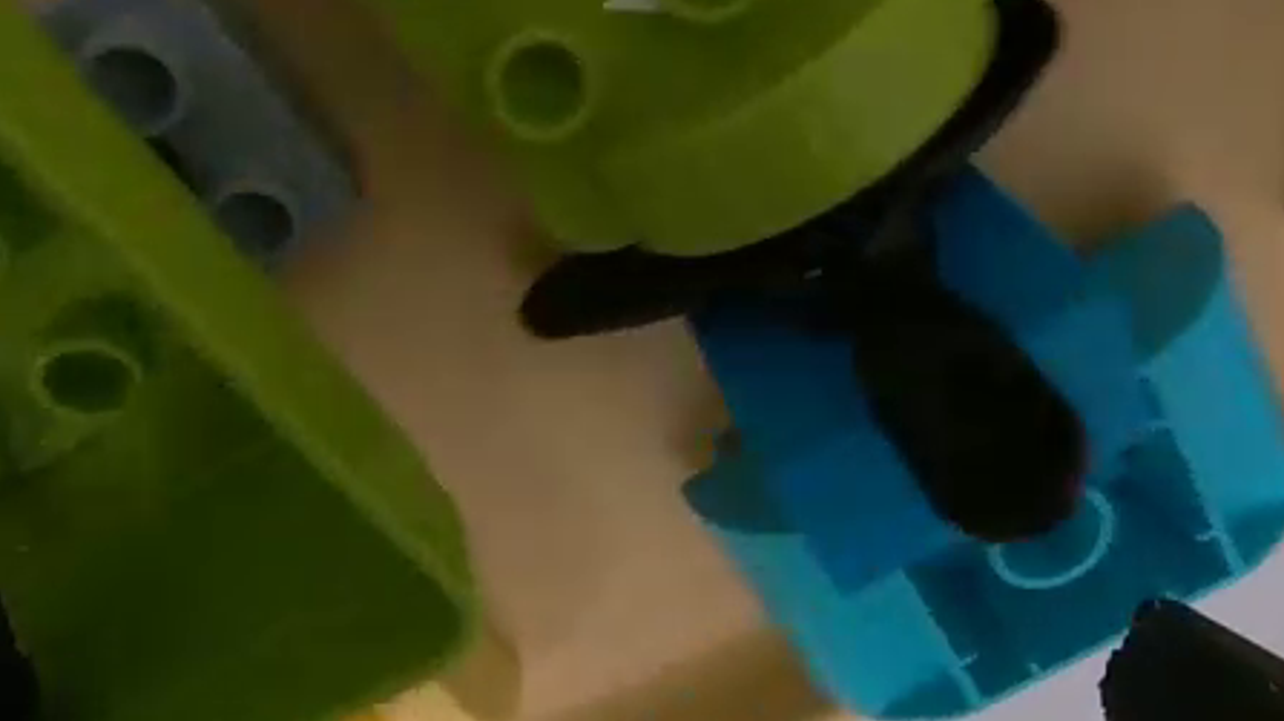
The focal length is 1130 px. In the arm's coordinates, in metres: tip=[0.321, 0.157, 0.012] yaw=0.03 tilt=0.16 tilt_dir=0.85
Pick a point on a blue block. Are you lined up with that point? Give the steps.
Blue block: pixel (811, 452)
Spot straight below the gripper: (529, 453)
Error right in the image ≈ 0.022 m
Error up in the image ≈ 0.017 m
Image right, in the arm's axes = (cos(yaw), sin(yaw)) = (cos(0.03), sin(0.03)) = (1.000, 0.030)
Image up, in the arm's axes = (-sin(yaw), cos(yaw)) = (-0.030, 1.000)
Move = error right * image right + error up * image up = 0.022 * (1.000, 0.030) + 0.017 * (-0.030, 1.000) = (0.021, 0.018) m
New position = tip + move = (0.321, 0.157) + (0.021, 0.018) = (0.342, 0.175) m
Length of the move = sqrt(0.021^2 + 0.018^2) = 0.028 m
Lined up (within 0.02 m)? 0.028 >= 0.02, so no
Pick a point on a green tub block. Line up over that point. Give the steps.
Green tub block: pixel (222, 506)
Spot straight below the gripper: (529, 453)
Error right in the image ≈ -0.030 m
Error up in the image ≈ 0.007 m, ignoring height (the point only appears below the landing spot because of the viewpoint)
Image right, in the arm's axes = (cos(yaw), sin(yaw)) = (cos(0.03), sin(0.03)) = (1.000, 0.030)
Image up, in the arm's axes = (-sin(yaw), cos(yaw)) = (-0.030, 1.000)
Move = error right * image right + error up * image up = -0.030 * (1.000, 0.030) + 0.007 * (-0.030, 1.000) = (-0.030, 0.006) m
New position = tip + move = (0.321, 0.157) + (-0.030, 0.006) = (0.291, 0.163) m
Length of the move = sqrt((-0.030)^2 + 0.006^2) = 0.031 m
Lined up before moving (within 0.02 m)? 0.031 >= 0.02, so no
